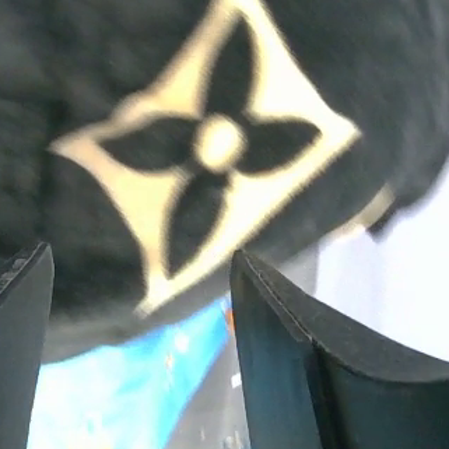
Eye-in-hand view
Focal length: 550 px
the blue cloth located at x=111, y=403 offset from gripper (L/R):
Left 2.5 centimetres.
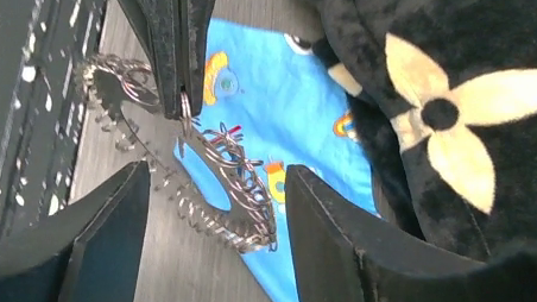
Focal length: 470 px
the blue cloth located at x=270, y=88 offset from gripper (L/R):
Right 4.8 centimetres.
